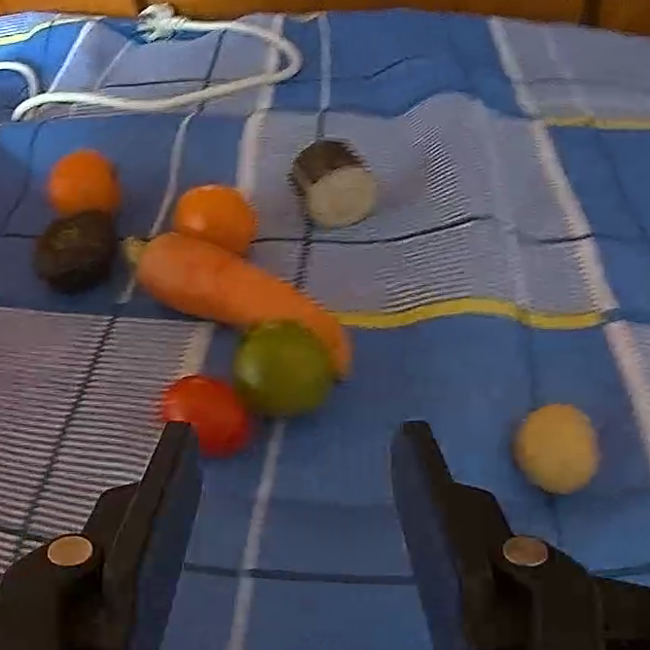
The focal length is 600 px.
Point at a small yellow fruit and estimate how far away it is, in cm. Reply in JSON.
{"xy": [555, 447], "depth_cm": 16.5}
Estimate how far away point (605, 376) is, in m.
0.20
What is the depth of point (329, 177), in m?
0.26
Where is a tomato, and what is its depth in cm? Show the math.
Position in the image: (207, 413)
Edge pixels: (172, 383), (246, 442)
Size in the image = √((246 - 172)² + (442 - 383)²) = 95 px
Actual size ≈ 3.1 cm
Depth = focal length · actual size / size in the image = 600 · 3.1 / 95 = 19.6 cm
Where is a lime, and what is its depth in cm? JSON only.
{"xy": [285, 367], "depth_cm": 19.3}
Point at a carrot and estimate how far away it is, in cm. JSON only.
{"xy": [236, 291], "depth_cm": 22.5}
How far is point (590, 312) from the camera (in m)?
0.22
